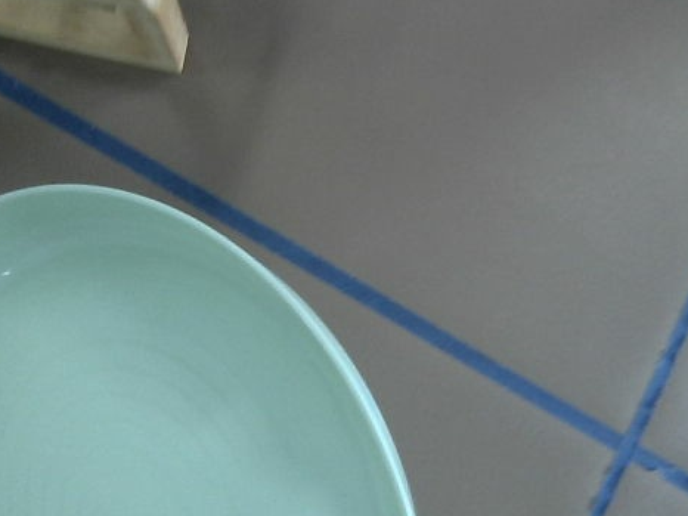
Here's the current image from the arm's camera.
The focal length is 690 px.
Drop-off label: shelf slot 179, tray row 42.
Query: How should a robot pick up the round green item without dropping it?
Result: Grip the rim gently and keep it level
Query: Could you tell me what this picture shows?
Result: A pale green dish sits on a grey surface marked with crossing blue strips, with part of a light wooden object at the top left.
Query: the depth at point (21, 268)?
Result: 206 millimeters.
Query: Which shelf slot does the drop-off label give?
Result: Slot 179
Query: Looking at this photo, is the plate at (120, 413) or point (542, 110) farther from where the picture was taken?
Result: Point (542, 110).
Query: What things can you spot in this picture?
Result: A dish, blue tape, a wooden object
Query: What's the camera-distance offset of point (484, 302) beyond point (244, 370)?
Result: 155 millimeters.
